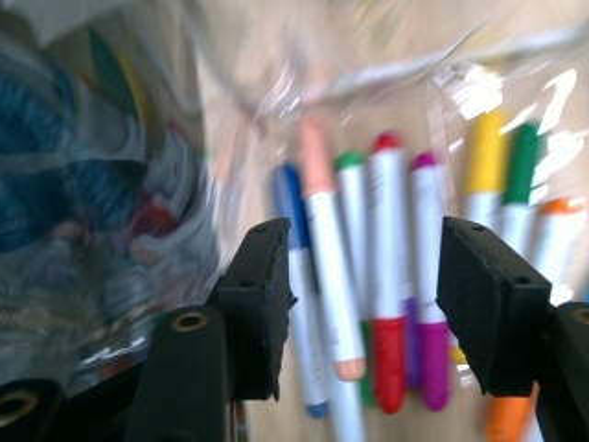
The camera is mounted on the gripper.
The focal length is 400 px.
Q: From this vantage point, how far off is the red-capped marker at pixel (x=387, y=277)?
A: ~20.4 centimetres
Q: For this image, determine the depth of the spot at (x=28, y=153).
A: ~25.7 centimetres
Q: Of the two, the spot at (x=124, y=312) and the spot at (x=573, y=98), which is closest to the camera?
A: The spot at (x=573, y=98)
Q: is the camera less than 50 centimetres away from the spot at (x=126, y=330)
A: Yep
